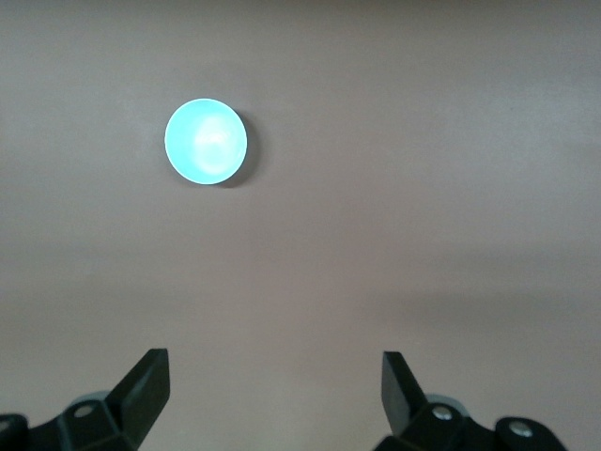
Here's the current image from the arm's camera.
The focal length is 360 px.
(1) Does pixel column 162, row 427 sit beyond the 0.33m mark from the camera? Write 1 for yes and 0 for no.
Solution: 1
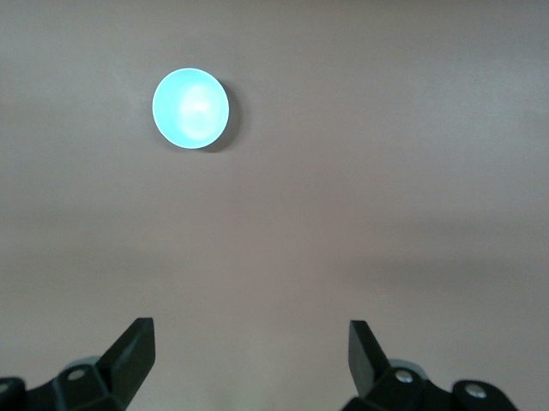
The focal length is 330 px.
(2) Does pixel column 419, row 298 sit beyond the 0.9m mark from the camera? Write 1 for yes and 0 for no.
Solution: 0
